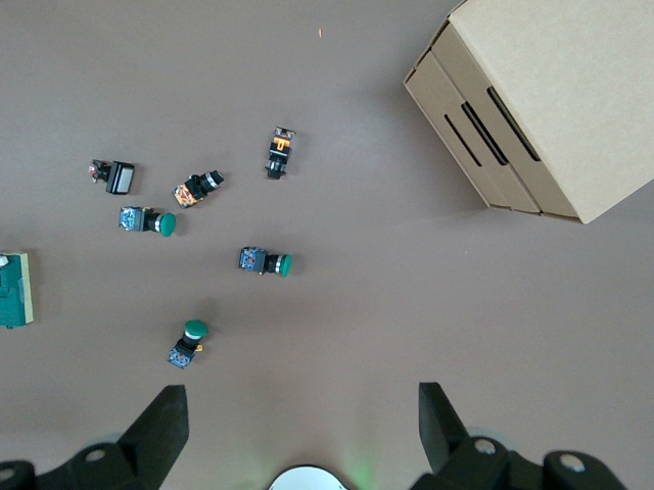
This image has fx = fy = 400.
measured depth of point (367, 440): 28.0 inches
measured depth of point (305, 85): 24.1 inches
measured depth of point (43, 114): 24.5 inches
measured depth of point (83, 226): 25.7 inches
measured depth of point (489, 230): 25.4 inches
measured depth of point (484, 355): 26.9 inches
